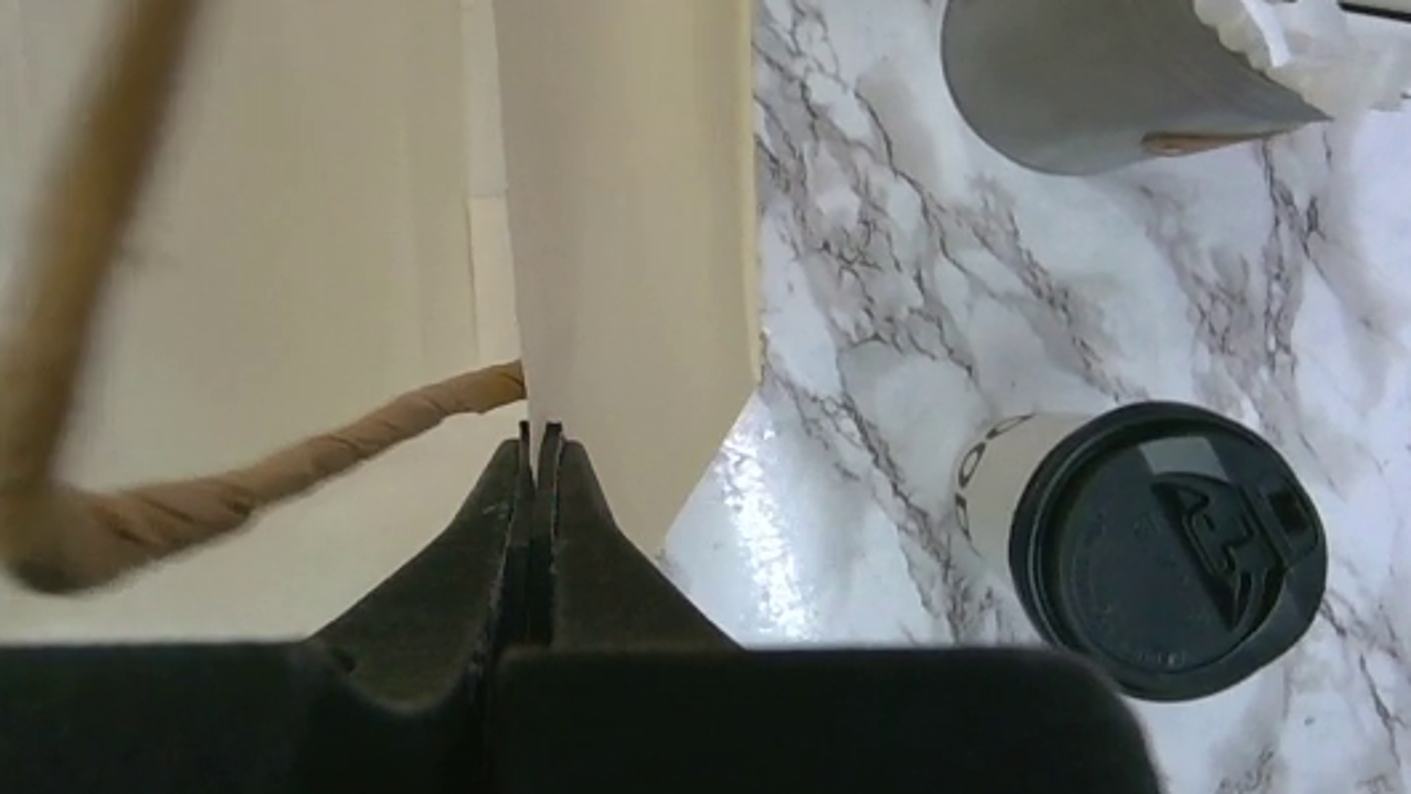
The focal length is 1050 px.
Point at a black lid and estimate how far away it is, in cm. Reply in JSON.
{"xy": [1170, 542], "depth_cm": 30.6}
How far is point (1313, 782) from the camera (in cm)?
42.6
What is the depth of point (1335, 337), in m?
0.421
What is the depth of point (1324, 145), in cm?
41.8
